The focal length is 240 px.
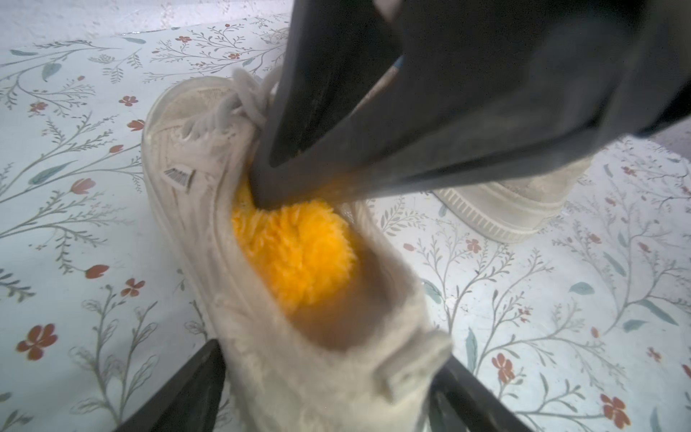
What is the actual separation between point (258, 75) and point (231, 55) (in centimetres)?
5.4

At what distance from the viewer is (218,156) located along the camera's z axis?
0.08m

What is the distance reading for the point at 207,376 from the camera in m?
0.08

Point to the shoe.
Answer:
[298, 374]

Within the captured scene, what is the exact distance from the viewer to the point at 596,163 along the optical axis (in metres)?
0.30

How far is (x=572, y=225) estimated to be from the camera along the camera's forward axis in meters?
0.23

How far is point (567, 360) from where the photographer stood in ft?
0.52

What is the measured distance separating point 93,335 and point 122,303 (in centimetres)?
1.8

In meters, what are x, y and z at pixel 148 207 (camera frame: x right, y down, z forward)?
(-0.130, -0.004, 0.175)

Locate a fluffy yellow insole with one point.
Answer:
(295, 254)

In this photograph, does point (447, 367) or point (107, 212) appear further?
point (107, 212)

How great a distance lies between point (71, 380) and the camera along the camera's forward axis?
0.12 meters

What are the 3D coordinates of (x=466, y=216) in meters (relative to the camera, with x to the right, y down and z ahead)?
(0.121, 0.003, 0.211)

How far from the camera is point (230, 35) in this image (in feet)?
1.11

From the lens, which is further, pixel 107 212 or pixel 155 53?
pixel 155 53

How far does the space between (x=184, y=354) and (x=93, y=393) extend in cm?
4.0

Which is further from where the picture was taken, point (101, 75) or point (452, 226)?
point (101, 75)

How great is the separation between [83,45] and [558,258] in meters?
0.53

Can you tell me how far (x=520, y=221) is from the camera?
0.19 metres
